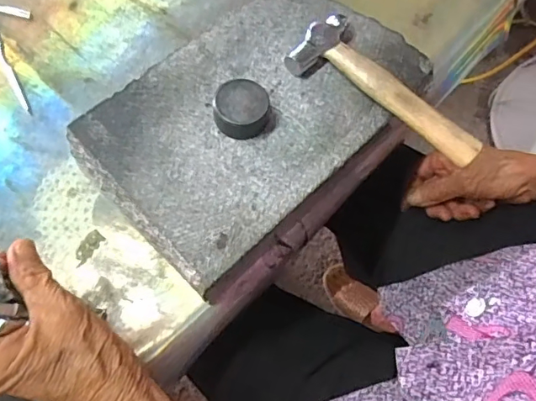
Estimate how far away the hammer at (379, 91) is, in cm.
36.6
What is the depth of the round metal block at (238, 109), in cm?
35.1
